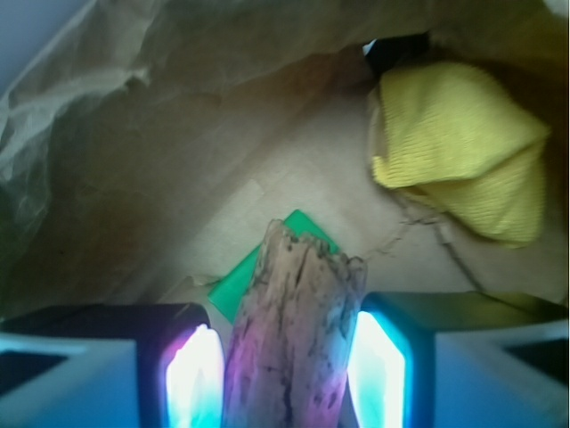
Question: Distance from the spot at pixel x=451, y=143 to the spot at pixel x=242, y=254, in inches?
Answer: 4.3 inches

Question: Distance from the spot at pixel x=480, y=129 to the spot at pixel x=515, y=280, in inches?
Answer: 3.4 inches

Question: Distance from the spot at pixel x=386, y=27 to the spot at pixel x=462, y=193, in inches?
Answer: 2.9 inches

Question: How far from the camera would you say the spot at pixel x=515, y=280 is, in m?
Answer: 0.138 metres

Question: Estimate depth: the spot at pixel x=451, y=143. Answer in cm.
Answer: 10.8 centimetres

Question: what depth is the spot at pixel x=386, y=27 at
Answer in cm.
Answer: 10.1 centimetres

